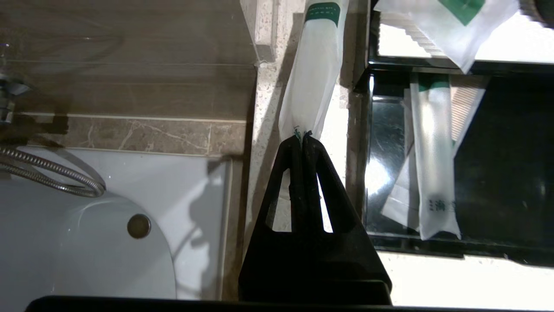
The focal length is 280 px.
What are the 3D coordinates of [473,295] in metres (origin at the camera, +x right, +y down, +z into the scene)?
(0.201, 0.143, 0.286)

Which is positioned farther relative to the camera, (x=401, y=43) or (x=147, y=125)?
(x=147, y=125)

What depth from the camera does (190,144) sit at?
708 mm

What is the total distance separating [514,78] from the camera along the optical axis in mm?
255

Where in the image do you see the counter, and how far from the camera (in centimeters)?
[268, 86], 35.4 centimeters

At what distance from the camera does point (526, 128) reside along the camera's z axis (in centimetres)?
27.5

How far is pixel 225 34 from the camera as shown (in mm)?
282

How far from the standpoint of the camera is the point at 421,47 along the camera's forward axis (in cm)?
25.2

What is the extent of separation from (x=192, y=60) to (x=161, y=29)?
73 millimetres

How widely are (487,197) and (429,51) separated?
0.151m

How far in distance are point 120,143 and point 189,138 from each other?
0.187 meters

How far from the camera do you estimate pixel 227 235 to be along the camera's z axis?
588 mm

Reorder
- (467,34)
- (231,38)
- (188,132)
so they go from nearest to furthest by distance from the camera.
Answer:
(467,34), (231,38), (188,132)

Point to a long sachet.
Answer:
(315,73)

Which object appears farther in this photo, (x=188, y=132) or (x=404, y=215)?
(x=188, y=132)

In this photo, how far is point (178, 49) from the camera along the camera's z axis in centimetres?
32.0

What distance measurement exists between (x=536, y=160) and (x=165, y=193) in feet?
2.028

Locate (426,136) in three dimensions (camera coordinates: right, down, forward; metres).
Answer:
(0.137, -0.019, 0.258)

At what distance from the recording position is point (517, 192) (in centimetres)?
26.8
